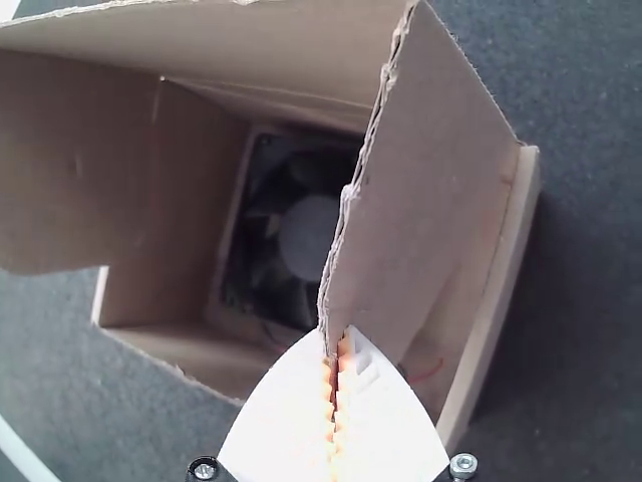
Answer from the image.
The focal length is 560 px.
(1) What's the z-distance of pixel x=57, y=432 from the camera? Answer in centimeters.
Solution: I'd say 37.9 centimeters.
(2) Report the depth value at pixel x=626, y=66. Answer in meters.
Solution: About 0.239 meters.
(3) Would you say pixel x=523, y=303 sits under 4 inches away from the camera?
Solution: No
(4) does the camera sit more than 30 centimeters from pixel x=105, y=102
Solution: No
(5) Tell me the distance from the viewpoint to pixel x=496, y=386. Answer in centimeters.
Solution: Pixel x=496, y=386 sits about 25.8 centimeters away.
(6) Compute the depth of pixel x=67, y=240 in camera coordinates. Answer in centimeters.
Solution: Pixel x=67, y=240 sits about 21.7 centimeters away.
